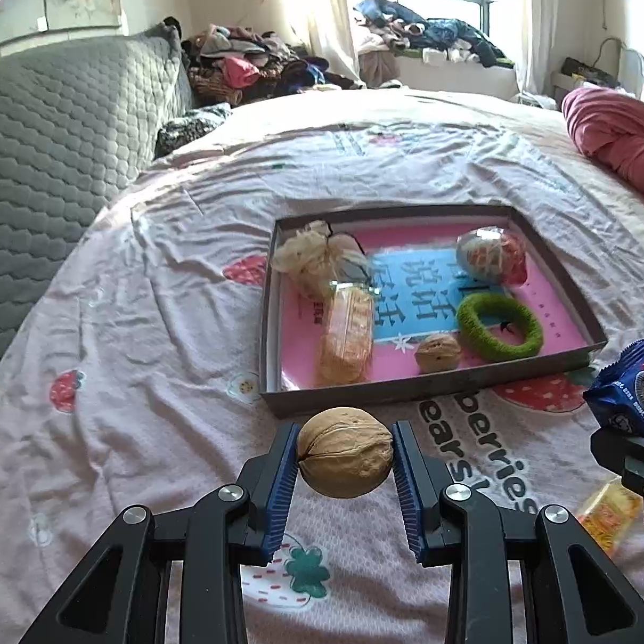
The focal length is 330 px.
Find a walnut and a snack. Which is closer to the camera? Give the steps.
Walnut: pixel (342, 445), depth ≈ 10.4 cm
Snack: pixel (348, 320), depth ≈ 26.9 cm
Depths: 10.4 < 26.9
Closer: walnut
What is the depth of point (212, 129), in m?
0.92
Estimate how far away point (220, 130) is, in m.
0.89
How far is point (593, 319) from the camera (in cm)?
25.9
